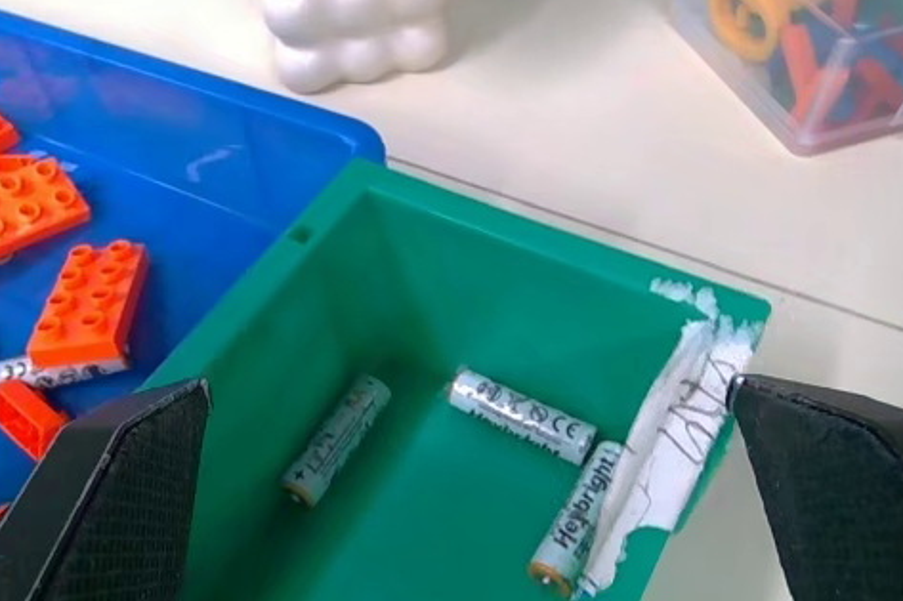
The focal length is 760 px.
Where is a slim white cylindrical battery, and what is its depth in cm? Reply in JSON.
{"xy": [560, 558], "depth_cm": 19.9}
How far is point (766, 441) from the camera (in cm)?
9.4
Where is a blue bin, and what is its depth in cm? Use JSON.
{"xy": [241, 161], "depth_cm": 28.0}
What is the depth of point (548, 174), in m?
0.317
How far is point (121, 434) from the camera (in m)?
0.076
